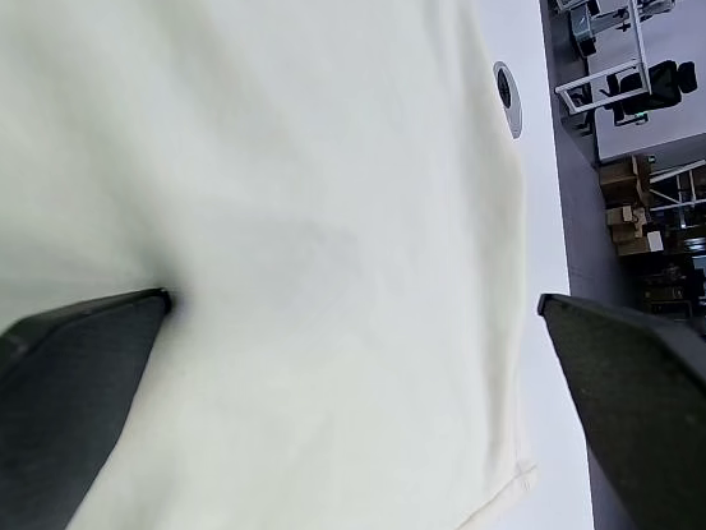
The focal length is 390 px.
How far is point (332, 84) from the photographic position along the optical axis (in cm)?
14.1

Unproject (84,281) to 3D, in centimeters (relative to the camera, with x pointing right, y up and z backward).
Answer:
(-5.6, -0.4, -8.2)

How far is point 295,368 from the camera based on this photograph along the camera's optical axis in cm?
11.4

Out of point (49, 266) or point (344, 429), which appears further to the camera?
point (344, 429)

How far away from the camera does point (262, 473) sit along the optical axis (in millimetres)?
104

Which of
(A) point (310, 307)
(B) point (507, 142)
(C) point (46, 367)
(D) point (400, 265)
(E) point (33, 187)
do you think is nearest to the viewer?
(C) point (46, 367)

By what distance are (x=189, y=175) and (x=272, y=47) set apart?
0.053 metres

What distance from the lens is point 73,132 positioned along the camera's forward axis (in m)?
0.082

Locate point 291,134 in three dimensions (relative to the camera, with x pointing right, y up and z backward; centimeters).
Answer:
(-1.9, 4.0, -12.1)

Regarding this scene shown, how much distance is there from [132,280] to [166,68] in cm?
5.2

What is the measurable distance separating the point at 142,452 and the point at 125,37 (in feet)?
0.306

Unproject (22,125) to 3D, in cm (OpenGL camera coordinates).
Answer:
(-6.4, 2.7, -7.6)

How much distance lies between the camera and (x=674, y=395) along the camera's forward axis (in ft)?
0.182

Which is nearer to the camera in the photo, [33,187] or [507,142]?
[33,187]

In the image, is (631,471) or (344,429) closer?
(631,471)

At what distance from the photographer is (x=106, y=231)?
85 mm

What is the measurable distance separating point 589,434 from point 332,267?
0.083 metres

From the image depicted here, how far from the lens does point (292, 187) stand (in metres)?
0.119

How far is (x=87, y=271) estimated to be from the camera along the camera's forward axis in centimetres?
8.3

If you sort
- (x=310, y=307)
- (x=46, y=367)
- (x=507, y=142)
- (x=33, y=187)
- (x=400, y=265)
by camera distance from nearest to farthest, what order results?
(x=46, y=367), (x=33, y=187), (x=310, y=307), (x=400, y=265), (x=507, y=142)

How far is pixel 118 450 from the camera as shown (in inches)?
3.27

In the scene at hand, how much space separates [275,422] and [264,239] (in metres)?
0.051

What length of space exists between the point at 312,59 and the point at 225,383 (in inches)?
4.25
